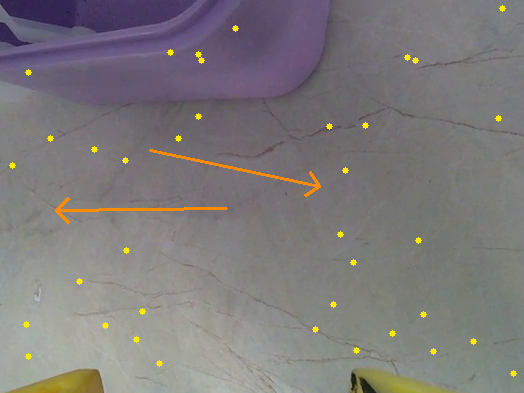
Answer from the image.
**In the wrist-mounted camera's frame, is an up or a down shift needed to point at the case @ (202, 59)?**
Up.

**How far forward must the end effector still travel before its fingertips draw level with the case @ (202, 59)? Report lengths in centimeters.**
Roughly 5.8 cm.

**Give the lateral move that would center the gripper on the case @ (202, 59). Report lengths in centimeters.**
0.6 cm to the left.

